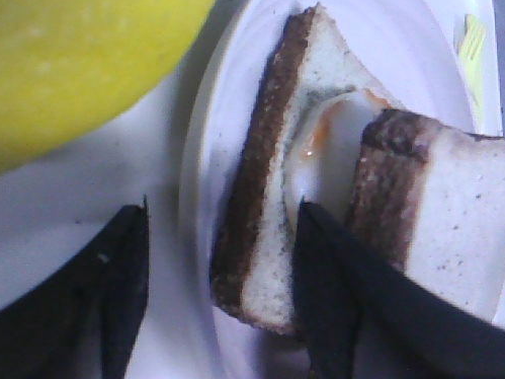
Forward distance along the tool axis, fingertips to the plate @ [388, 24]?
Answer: Approx. 153 millimeters.
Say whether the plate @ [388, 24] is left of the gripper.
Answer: no
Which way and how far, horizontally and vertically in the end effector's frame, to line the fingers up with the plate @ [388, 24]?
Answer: 86 millimeters to the right; 30 millimeters up.
